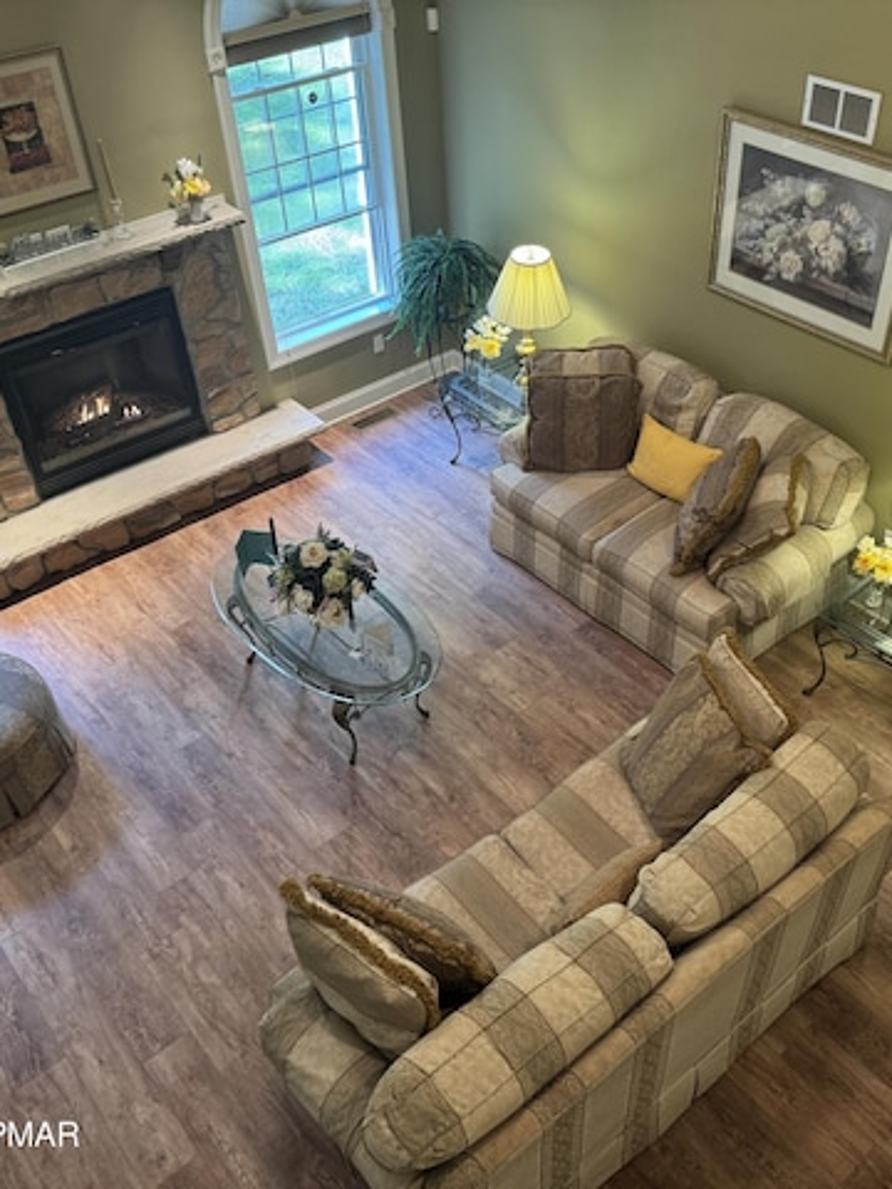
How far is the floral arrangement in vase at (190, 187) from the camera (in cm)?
587.9
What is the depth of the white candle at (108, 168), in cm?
568.4
